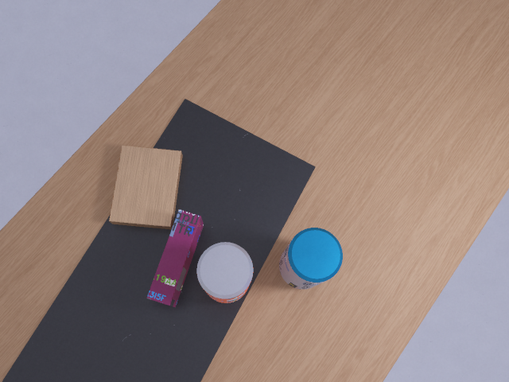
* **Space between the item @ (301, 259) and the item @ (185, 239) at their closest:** 12 centimetres
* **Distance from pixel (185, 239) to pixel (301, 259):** 16 centimetres
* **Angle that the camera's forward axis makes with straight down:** 16°
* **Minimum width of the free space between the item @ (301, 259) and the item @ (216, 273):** 4 centimetres
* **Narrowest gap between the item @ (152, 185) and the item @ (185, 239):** 1 centimetre
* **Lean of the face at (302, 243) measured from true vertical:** 90°
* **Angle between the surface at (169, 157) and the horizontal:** 0°
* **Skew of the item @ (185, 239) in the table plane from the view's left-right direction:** 73°
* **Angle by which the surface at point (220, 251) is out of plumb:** 90°
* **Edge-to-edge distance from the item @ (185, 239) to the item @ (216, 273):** 2 centimetres
